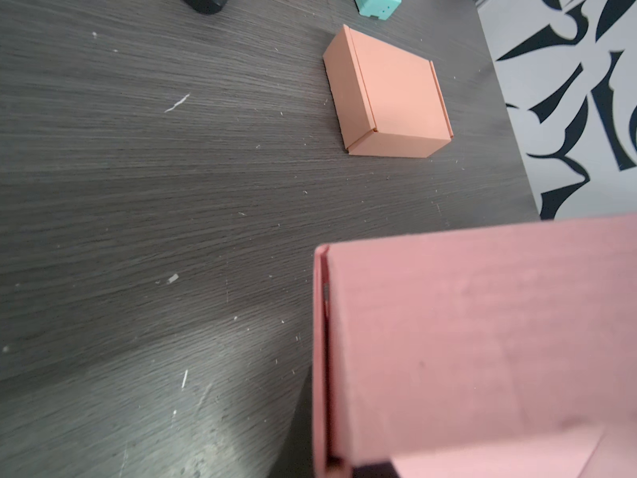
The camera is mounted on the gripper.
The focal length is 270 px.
Prompt: From this vantage point, how far off is the point at (270,457) (inches)? No need to be exact.
Response: 7in

Prompt: From the camera, how far is the point at (565,320) (inches)? No need to be exact.
Response: 2in

Prompt: So how far away from us is the point at (255,198) in this picture (inches)? No need to be exact.
Response: 8in

Prompt: Is the point at (96,108) out past 16in from the camera? Answer yes or no.
Response: No

Prompt: how far away is the point at (132,386) from the camera in this shot
In inches, please. No need to be exact.
Response: 6in

Prompt: Please tell me the depth of the point at (74,96) as seen from the camera. In inches, please. No need to be exact.
Response: 6in

Prompt: Is it more than 5in from the camera to the point at (315,54)? Answer yes or no.
Response: Yes

